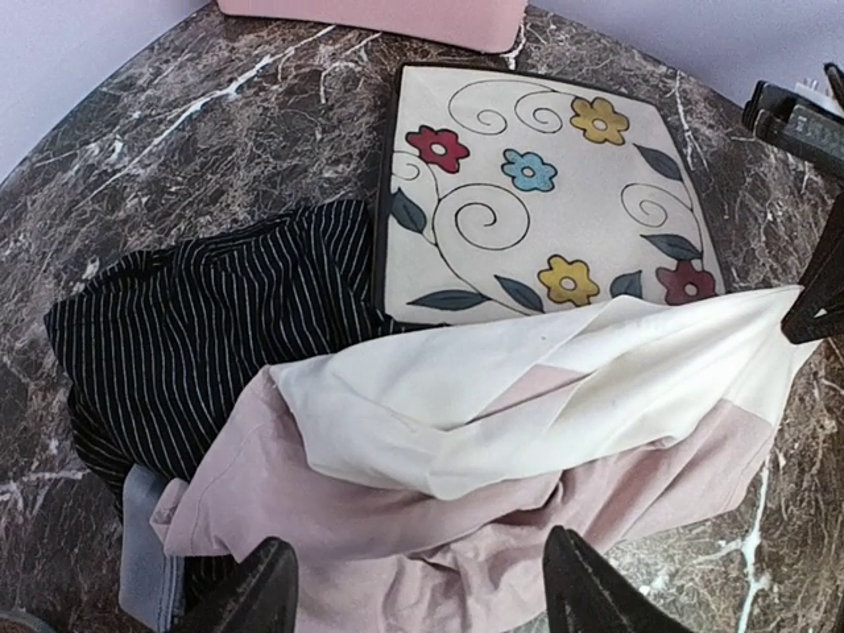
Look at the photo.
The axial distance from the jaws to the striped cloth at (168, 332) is 10.6 cm.
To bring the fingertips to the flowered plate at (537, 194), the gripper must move 7.2 cm to the right, 5.0 cm up and 20.2 cm forward.
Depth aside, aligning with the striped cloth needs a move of 11.5 cm to the left and 0.5 cm up.
